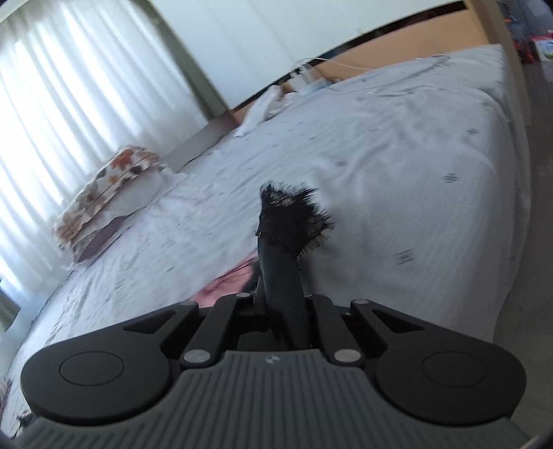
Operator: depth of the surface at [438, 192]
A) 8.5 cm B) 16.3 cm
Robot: B)
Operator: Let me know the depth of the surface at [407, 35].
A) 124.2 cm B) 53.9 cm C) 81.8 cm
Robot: B)
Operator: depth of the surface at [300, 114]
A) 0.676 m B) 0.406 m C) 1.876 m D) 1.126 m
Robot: A)
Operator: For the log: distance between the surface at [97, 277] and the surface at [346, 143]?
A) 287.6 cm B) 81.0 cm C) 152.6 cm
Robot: B)
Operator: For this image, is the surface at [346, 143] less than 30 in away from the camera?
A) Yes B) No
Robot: A)
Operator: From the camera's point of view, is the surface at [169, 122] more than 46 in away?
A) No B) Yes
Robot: B)
